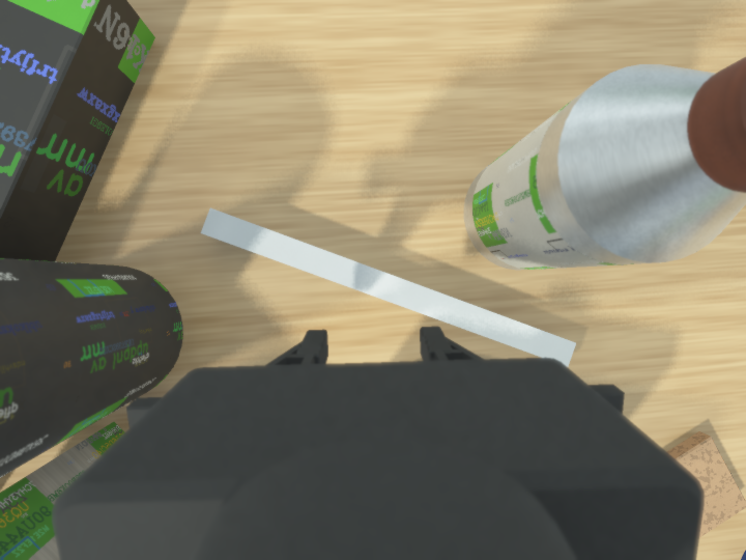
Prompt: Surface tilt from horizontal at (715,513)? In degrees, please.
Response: 0

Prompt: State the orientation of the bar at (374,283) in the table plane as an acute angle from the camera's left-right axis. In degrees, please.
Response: 20

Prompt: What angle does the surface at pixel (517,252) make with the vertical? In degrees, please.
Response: 0

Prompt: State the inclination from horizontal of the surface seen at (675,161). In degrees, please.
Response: 58

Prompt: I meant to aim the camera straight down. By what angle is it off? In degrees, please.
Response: 4

